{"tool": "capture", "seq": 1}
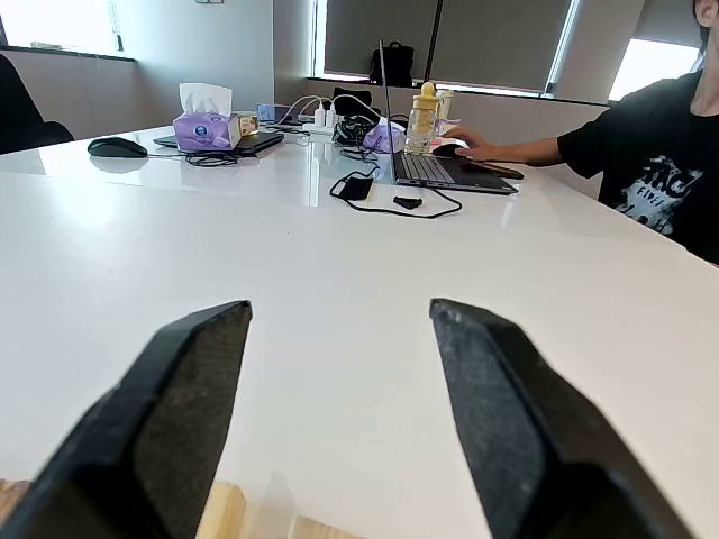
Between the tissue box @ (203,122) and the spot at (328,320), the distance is 64 centimeters.
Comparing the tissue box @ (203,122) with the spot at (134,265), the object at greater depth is the tissue box @ (203,122).
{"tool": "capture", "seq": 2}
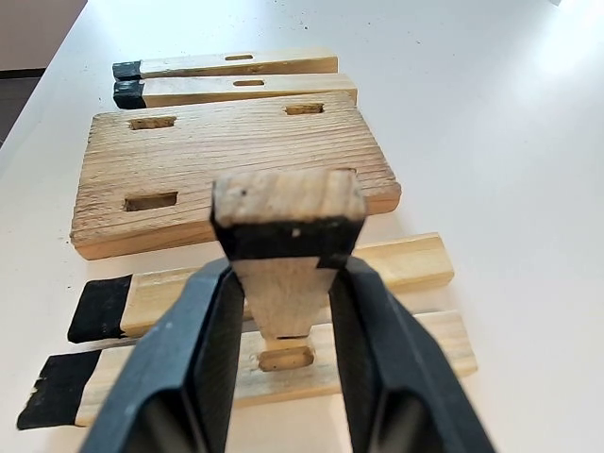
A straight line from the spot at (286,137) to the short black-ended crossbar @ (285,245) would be 18 centimeters long.
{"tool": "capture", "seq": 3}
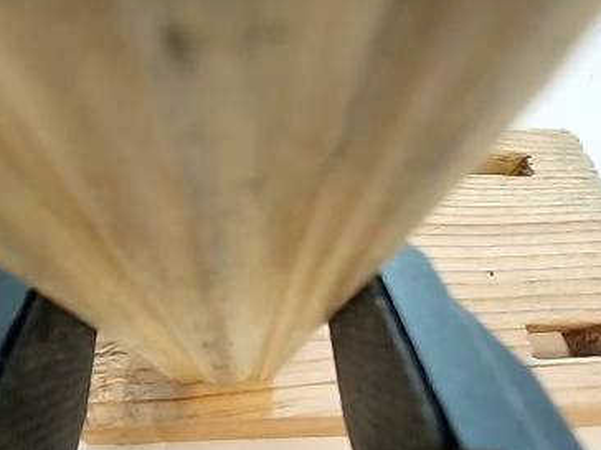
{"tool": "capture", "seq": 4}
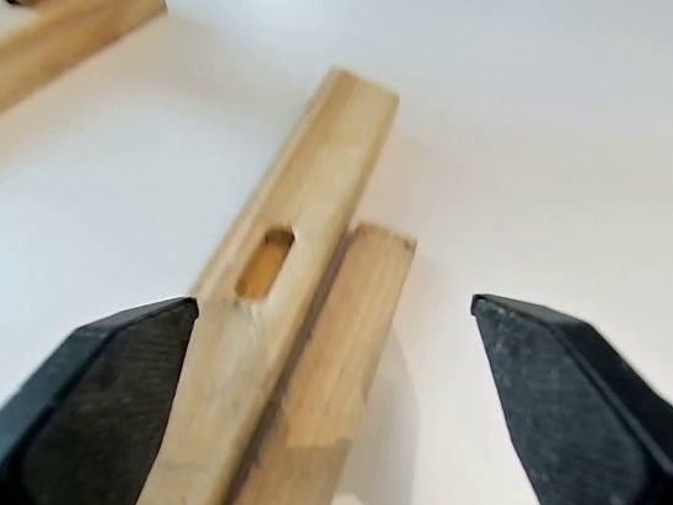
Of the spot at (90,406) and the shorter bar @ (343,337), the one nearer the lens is the spot at (90,406).
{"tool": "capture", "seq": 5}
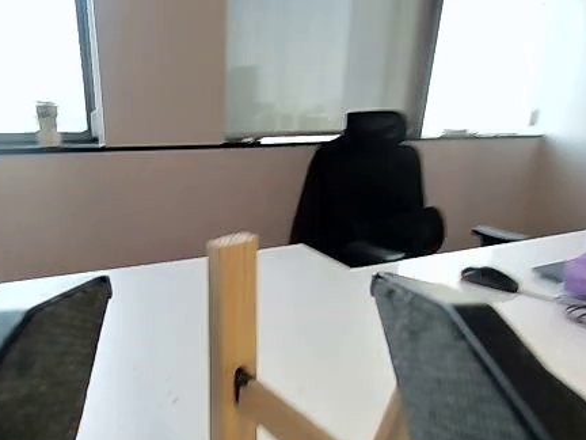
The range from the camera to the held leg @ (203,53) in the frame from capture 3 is 4 centimeters.
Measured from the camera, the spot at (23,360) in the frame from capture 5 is 6 centimeters away.
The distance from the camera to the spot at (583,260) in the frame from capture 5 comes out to 76 centimeters.
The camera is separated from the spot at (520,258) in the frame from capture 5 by 96 centimeters.
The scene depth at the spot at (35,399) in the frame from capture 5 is 6 centimeters.
